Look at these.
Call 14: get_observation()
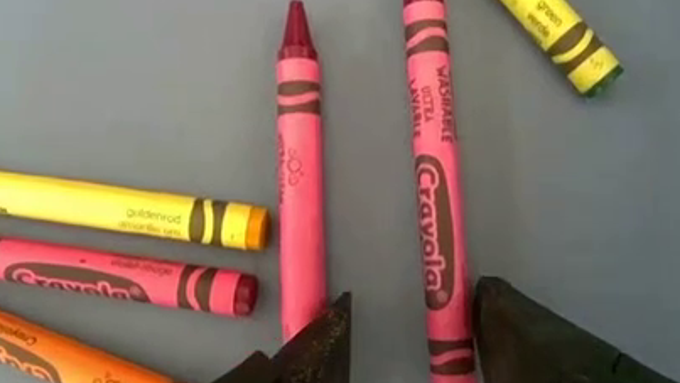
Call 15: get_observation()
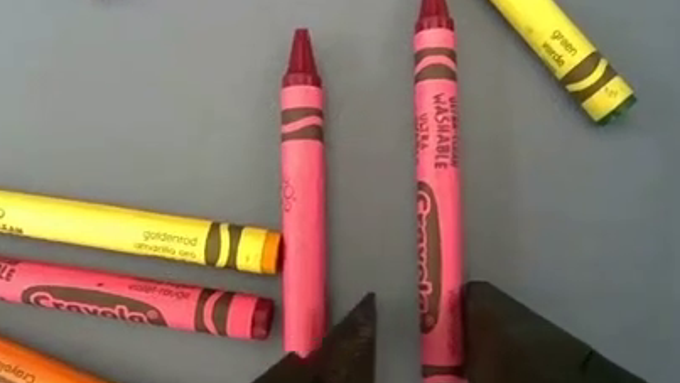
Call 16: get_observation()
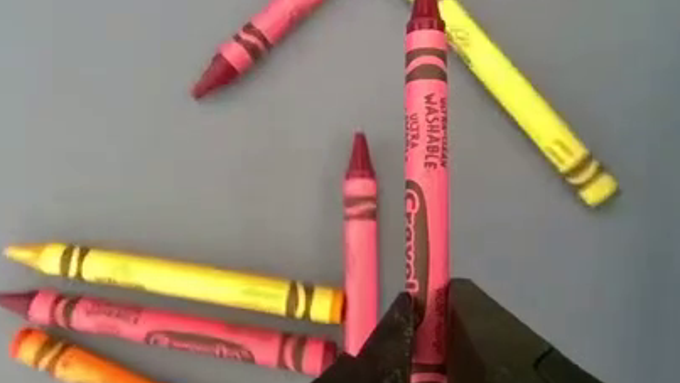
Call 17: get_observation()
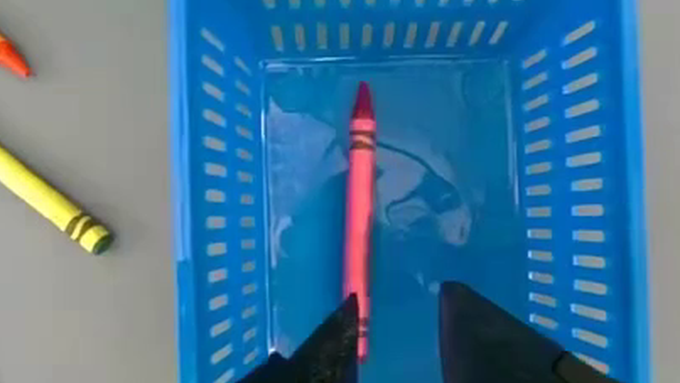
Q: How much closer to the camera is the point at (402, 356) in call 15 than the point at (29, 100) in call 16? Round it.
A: 5cm
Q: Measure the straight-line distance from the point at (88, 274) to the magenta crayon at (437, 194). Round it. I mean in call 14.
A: 7cm
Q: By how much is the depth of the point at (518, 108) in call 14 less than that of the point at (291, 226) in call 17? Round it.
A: 8cm
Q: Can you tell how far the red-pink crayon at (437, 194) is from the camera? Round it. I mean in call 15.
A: 10cm
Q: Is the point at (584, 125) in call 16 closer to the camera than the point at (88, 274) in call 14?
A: no
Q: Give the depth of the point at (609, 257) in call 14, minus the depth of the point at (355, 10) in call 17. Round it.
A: -6cm
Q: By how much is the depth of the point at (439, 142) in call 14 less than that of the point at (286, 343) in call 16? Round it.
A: 3cm
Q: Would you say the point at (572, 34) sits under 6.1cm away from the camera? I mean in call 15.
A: no
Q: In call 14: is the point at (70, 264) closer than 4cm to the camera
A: no
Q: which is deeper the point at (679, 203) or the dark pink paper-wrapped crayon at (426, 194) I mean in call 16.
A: the point at (679, 203)
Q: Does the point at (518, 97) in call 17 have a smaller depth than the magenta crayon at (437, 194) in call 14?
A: no
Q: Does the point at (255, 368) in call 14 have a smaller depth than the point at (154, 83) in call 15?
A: yes
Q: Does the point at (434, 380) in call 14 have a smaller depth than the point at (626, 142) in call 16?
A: yes
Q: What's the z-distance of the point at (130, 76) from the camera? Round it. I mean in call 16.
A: 16cm
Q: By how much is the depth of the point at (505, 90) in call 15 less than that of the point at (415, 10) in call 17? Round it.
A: 5cm
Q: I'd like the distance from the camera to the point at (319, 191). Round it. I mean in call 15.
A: 10cm
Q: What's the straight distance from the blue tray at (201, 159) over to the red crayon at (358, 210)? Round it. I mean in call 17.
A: 6cm
